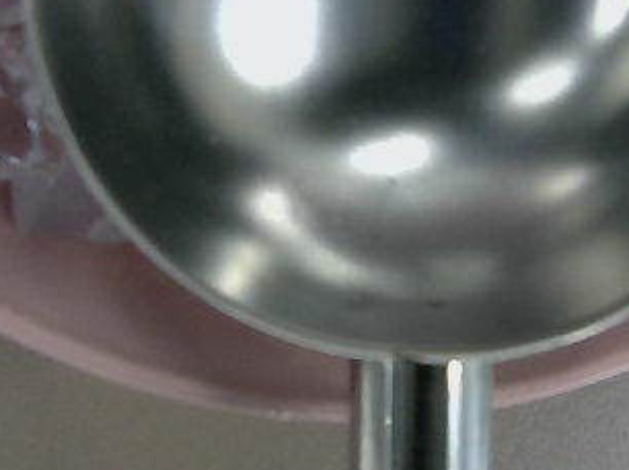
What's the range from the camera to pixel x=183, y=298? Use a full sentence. Looking through the camera, pixel x=183, y=298 is about 6.0 inches away.
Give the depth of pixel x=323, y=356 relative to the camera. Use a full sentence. Looking through the camera, pixel x=323, y=356 is about 5.9 inches away.
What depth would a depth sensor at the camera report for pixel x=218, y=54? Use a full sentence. From the viewpoint of this photo, pixel x=218, y=54 is 4.9 inches away.
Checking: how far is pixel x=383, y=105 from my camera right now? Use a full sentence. The camera sees pixel x=383, y=105 at a depth of 5.0 inches.
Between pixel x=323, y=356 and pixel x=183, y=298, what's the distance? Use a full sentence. The actual distance between pixel x=323, y=356 and pixel x=183, y=298 is close to 1.0 inches.
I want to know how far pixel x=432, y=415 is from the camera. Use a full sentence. Pixel x=432, y=415 appears at a camera distance of 4.2 inches.
